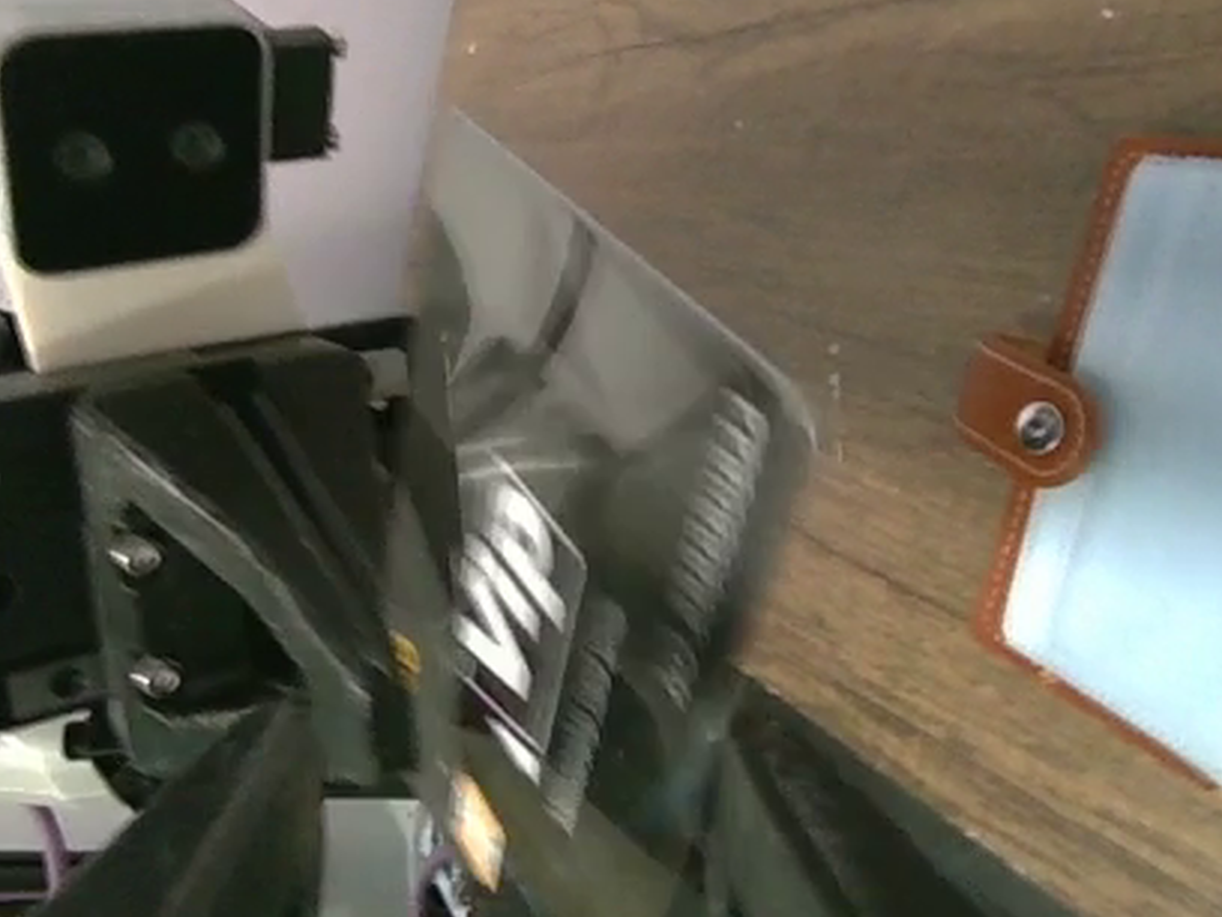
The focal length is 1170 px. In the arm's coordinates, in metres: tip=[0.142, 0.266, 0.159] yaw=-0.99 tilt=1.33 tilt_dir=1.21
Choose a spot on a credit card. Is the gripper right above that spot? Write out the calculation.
Credit card: at (579, 534)
Spot straight below the gripper: (632, 782)
Gap right in the image ≈ 0.005 m, after correcting for the viewing angle (in raw pixels, the point is left of the landing spot)
Gap up in the image ≈ 0.020 m
Image right, in the arm's axes = (cos(yaw), sin(yaw)) = (cos(-0.99), sin(-0.99)) = (0.549, -0.836)
Image up, in the arm's axes = (-sin(yaw), cos(yaw)) = (0.836, 0.549)
Move = gap right · image right + gap up · image up = 0.005 · (0.549, -0.836) + 0.020 · (0.836, 0.549) = (0.019, 0.007) m
Target = tip + move = (0.142, 0.266) + (0.019, 0.007) = (0.161, 0.273) m
Distance to move = √(0.019² + 0.007²) = 0.02025 m
Lined up (within 0.02 m)? 0.02025 ≥ 0.02, so no
